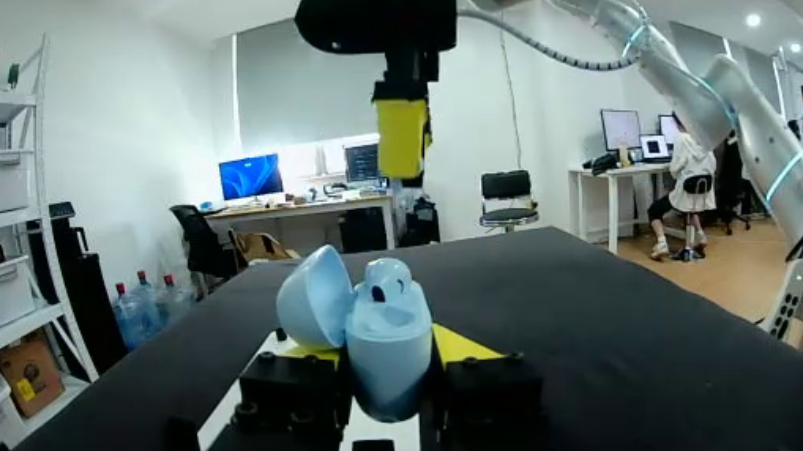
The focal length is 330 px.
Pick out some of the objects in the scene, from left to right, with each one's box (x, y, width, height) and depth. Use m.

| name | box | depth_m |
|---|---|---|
| black office chair | [170, 205, 76, 76] | 1.924 |
| white desk | [205, 194, 191, 55] | 2.148 |
| computer monitor | [219, 155, 65, 45] | 2.575 |
| computer monitor | [344, 144, 36, 39] | 2.349 |
| black office chair | [480, 170, 58, 62] | 1.966 |
| white desk | [570, 162, 99, 92] | 1.973 |
| computer monitor | [601, 109, 40, 42] | 2.260 |
| laptop | [641, 134, 31, 30] | 2.261 |
| computer monitor | [659, 115, 21, 32] | 2.345 |

